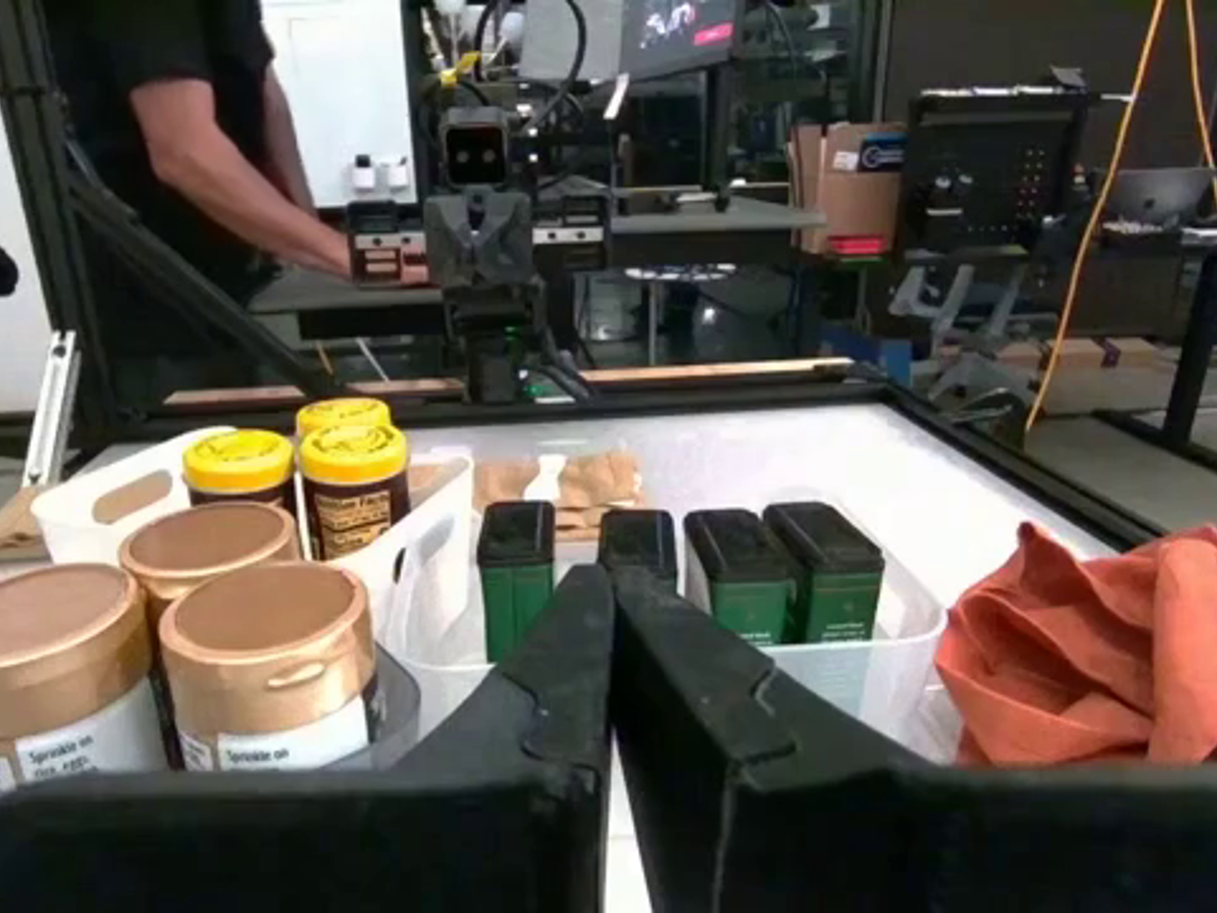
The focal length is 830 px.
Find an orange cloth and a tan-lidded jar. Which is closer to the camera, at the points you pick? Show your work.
Orange cloth: pixel (1126, 658), depth: about 32.8 cm
Tan-lidded jar: pixel (264, 632), depth: about 23.1 cm
Compare the depths: 23.1 < 32.8
Closer to the camera: tan-lidded jar
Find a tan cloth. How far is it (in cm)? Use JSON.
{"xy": [599, 480], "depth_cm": 59.0}
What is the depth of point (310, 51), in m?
3.173
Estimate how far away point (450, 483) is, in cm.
40.9
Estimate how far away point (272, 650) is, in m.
0.218
